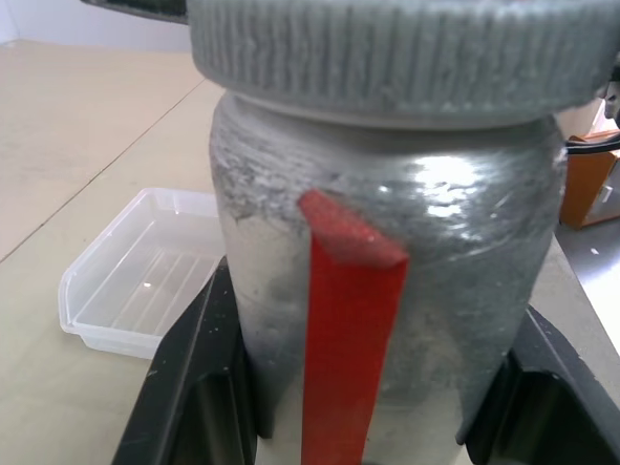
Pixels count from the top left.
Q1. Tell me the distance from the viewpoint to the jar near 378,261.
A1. 2.1 inches

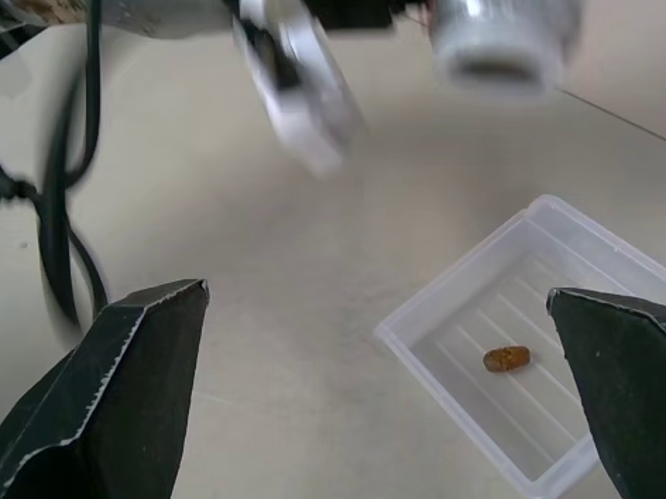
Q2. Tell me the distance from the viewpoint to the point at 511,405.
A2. 9.8 inches

